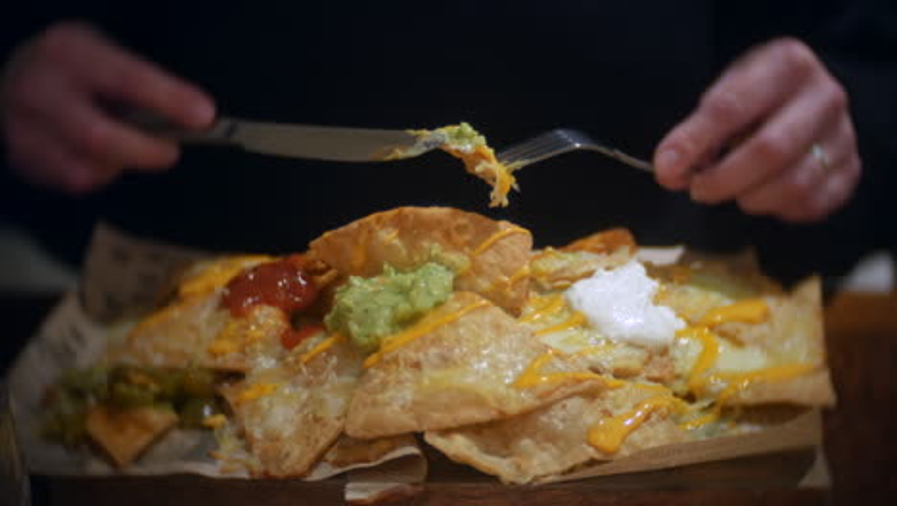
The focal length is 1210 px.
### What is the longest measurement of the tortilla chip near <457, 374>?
roughly 4.4 inches

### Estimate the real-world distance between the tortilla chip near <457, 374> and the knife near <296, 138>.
roughly 5.1 inches

